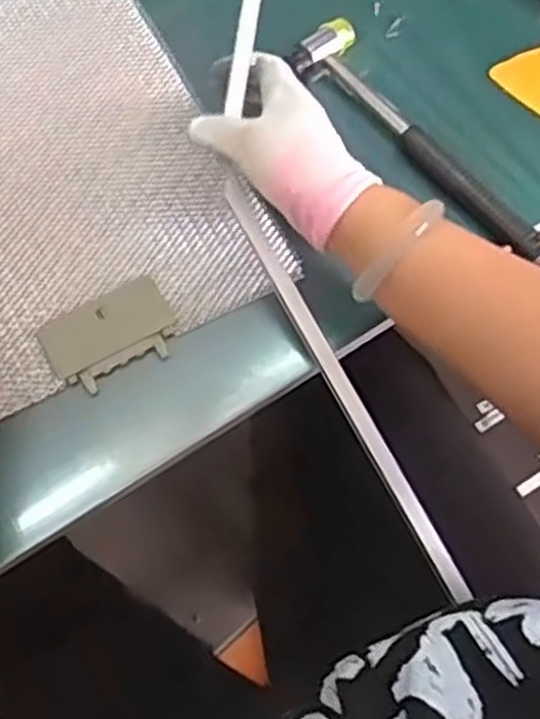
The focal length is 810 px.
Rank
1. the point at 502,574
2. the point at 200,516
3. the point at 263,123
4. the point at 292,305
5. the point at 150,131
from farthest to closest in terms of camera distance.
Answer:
1. the point at 200,516
2. the point at 502,574
3. the point at 150,131
4. the point at 292,305
5. the point at 263,123

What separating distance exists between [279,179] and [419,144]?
0.487 ft

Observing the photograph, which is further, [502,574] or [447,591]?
[502,574]

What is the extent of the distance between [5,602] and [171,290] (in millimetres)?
336

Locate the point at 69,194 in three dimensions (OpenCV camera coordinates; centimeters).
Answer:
(-14.5, -12.0, 56.6)

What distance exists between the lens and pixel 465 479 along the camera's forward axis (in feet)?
2.244

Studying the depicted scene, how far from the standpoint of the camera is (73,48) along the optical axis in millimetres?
608

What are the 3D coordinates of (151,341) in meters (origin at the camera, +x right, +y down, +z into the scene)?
(-0.079, -0.012, 0.533)

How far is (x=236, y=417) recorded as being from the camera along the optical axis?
1.763ft

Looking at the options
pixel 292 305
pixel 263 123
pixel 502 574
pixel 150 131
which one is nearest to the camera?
pixel 263 123

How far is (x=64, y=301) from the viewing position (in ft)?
1.758

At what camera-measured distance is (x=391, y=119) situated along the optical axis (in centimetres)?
59.5

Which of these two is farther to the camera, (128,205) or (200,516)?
(200,516)

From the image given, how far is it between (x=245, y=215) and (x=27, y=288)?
0.519 ft

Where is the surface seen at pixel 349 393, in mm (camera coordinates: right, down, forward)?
(51, 21, 531)

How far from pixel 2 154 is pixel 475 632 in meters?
0.451

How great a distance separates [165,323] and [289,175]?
0.131 m

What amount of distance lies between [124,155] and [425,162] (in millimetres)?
220

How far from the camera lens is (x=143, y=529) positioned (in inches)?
47.86

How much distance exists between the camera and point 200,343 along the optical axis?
54.1cm

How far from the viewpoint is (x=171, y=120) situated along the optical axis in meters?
0.589

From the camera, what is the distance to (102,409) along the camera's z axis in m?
0.520

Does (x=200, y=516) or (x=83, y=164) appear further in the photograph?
(x=200, y=516)
